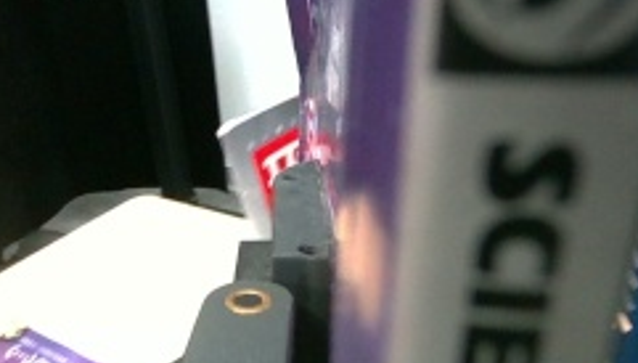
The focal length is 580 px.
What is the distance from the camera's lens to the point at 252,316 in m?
0.071

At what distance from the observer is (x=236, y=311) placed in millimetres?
71

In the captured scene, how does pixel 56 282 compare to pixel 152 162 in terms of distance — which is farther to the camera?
pixel 152 162

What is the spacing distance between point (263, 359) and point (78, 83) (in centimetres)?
184.4

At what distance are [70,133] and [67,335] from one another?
1.361 metres

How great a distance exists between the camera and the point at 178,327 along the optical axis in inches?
21.81

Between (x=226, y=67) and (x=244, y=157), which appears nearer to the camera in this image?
(x=244, y=157)

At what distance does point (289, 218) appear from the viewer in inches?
3.75

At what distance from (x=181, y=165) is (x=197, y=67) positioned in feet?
1.052

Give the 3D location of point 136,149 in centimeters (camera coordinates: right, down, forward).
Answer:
(-59.1, -10.2, 183.4)

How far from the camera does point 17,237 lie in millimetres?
1685

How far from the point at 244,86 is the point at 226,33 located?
0.183m

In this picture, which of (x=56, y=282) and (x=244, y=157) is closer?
(x=244, y=157)

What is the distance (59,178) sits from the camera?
175.4cm

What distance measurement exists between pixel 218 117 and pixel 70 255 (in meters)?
1.119

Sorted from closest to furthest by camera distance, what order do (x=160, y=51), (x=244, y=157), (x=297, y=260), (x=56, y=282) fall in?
(x=297, y=260), (x=244, y=157), (x=56, y=282), (x=160, y=51)

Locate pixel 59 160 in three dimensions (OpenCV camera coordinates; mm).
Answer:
(-800, -65, 1737)

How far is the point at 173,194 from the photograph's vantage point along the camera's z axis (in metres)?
1.851

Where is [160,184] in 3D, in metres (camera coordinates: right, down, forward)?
(-0.519, 0.009, 1.858)

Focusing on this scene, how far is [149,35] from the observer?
64.50 inches

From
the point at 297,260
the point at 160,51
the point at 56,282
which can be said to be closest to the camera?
the point at 297,260

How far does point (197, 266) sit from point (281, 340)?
0.604m

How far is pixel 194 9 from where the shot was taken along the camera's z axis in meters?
1.637
